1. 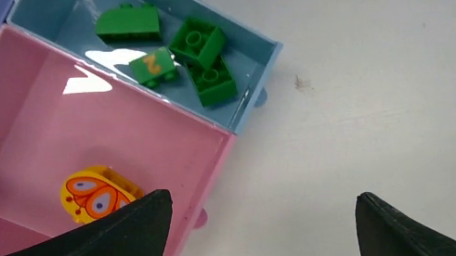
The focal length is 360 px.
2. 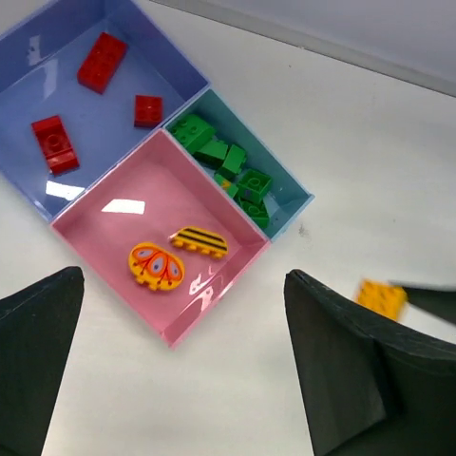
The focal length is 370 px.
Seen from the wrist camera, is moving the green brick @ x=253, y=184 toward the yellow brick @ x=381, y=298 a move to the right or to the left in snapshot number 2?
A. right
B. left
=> A
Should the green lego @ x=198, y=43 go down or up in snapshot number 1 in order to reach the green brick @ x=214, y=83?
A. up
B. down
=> B
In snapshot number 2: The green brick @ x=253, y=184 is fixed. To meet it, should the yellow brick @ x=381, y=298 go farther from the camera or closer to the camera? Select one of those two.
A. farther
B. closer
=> A
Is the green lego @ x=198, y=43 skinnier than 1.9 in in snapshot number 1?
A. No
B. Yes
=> B
